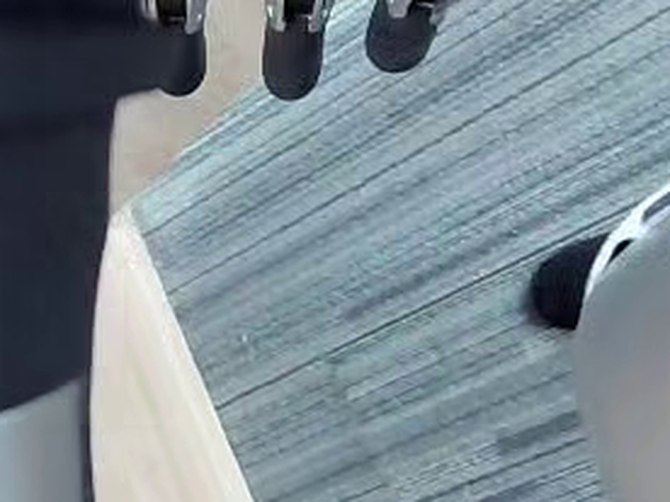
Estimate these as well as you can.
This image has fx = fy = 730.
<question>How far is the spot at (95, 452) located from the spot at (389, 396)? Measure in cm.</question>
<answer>24.7</answer>
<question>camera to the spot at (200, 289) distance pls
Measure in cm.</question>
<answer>65.9</answer>
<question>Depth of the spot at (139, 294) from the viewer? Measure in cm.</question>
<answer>62.6</answer>
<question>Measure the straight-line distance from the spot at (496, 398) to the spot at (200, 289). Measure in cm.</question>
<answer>26.3</answer>
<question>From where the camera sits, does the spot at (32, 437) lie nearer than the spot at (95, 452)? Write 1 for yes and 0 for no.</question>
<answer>1</answer>
